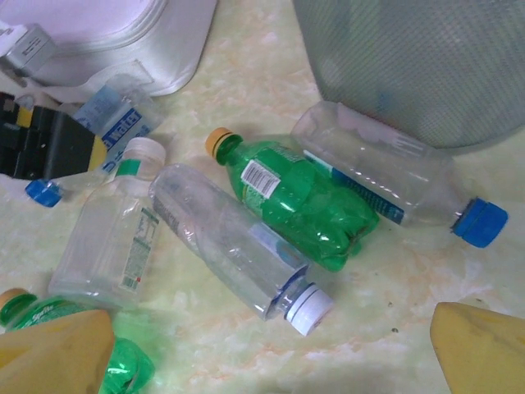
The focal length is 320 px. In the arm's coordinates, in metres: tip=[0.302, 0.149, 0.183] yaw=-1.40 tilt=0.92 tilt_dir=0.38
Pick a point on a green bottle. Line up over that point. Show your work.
Green bottle: at (303, 201)
Going straight down, the gripper lands at: (332, 341)
Error right in the picture ≈ -0.004 m
Error up in the picture ≈ 0.090 m
Picture right, in the arm's axes = (cos(yaw), sin(yaw)) = (cos(-1.40), sin(-1.40)) = (0.170, -0.985)
Picture up, in the arm's axes = (-sin(yaw), cos(yaw)) = (0.985, 0.170)
Move = error right × picture right + error up × picture up = -0.004 × (0.170, -0.985) + 0.090 × (0.985, 0.170) = (0.088, 0.019) m
New position = tip + move = (0.302, 0.149) + (0.088, 0.019) = (0.390, 0.168) m
Length of the move = √(0.088² + 0.019²) = 0.090 m
Lined up before the move (within 0.02 m)? 0.090 ≥ 0.02, so no
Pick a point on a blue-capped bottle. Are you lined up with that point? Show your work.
Blue-capped bottle: at (385, 176)
Going straight down, the gripper lands at: (332, 341)
Error right in the picture ≈ 0.054 m
Error up in the picture ≈ 0.103 m
Picture right, in the arm's axes = (cos(yaw), sin(yaw)) = (cos(-1.40), sin(-1.40)) = (0.170, -0.985)
Picture up, in the arm's axes = (-sin(yaw), cos(yaw)) = (0.985, 0.170)
Move = error right × picture right + error up × picture up = 0.054 × (0.170, -0.985) + 0.103 × (0.985, 0.170) = (0.111, -0.036) m
New position = tip + move = (0.302, 0.149) + (0.111, -0.036) = (0.413, 0.113) m
Length of the move = √(0.111² + (-0.036)²) = 0.117 m
Lined up (within 0.02 m)? 0.117 ≥ 0.02, so no
